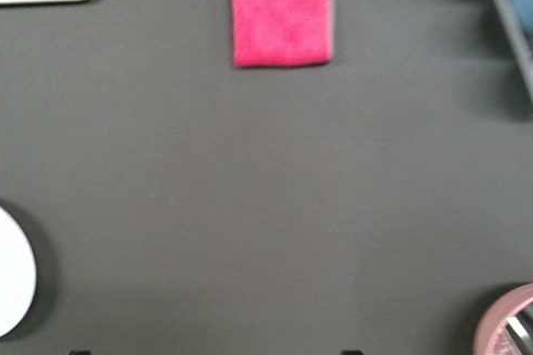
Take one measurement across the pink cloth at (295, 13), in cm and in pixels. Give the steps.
Actual size ≈ 12.0 cm
Opposite edges: (233, 13), (333, 13)
Size in the image = 333 - 233 = 100 px
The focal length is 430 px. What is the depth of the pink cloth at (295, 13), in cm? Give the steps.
Distance from the camera = focal length · actual size / size in the image = 430 · 12.0 / 100 = 51.6 cm
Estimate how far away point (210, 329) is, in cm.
60.2
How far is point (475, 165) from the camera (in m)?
0.534
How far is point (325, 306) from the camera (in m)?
0.582
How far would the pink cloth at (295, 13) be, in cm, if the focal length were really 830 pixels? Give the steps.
Distance from the camera = focal length · actual size / size in the image = 830 · 12.0 / 100 = 99.6 cm
